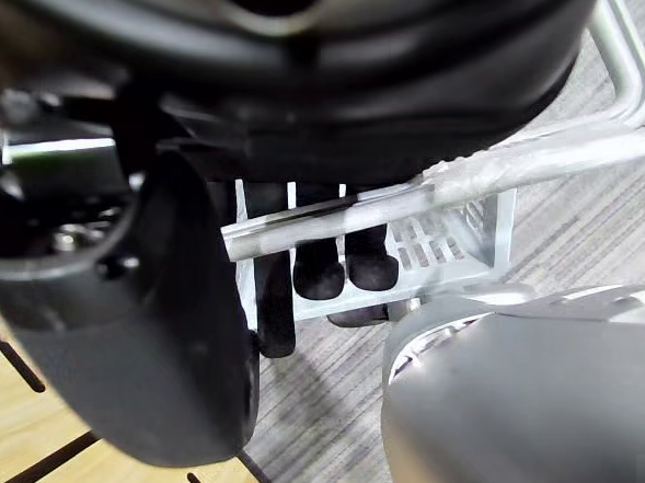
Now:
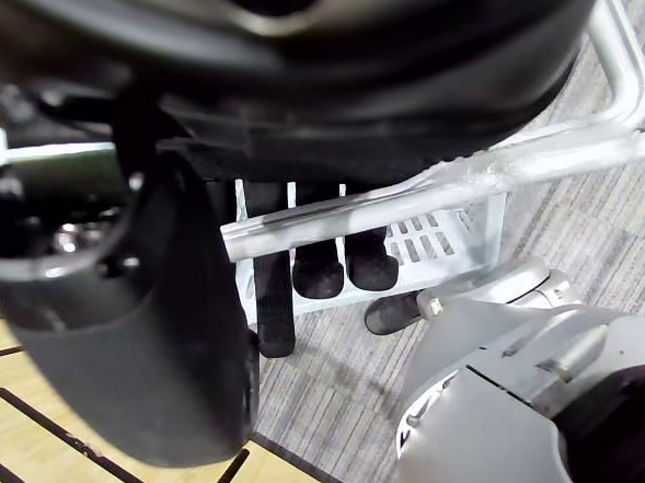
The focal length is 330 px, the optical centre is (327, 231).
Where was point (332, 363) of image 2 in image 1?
hidden
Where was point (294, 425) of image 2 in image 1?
hidden
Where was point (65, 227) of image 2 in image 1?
moved
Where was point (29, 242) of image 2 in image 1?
on the gripper
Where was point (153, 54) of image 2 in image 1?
on the gripper
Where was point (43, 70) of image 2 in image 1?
on the gripper
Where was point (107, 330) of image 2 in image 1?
on the gripper
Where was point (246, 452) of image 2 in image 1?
hidden
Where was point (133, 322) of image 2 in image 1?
on the gripper
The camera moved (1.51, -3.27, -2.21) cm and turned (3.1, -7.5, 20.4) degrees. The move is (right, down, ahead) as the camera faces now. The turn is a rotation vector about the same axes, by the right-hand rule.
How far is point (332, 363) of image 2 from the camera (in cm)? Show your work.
Match in image 1: hidden, so can't triangulate
Depth by eye ≈ 70.5 cm
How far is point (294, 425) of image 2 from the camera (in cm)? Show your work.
Match in image 1: hidden, so can't triangulate
Depth by eye ≈ 58.7 cm
